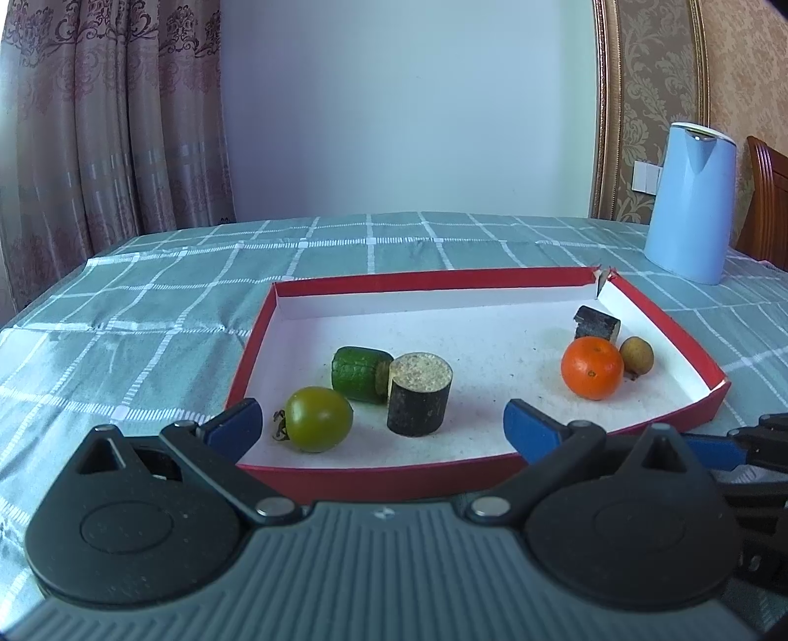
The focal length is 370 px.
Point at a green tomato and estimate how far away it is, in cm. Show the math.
Location: (319, 418)
Edges: (285, 405), (346, 435)
Apparent span = sqrt((346 - 285)^2 + (435 - 405)^2) = 68 px
Real span ≈ 3.5 cm
Depth = focal length * real span / apparent span = 370 * 3.5 / 68 = 19.0 cm
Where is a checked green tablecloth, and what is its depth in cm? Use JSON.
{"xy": [148, 306], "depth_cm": 33.4}
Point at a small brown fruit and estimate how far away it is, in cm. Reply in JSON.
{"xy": [637, 354], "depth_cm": 22.0}
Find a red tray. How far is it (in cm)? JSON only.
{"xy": [375, 481], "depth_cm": 14.3}
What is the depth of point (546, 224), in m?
0.597
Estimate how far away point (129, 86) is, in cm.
66.7
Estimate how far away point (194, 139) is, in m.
1.024
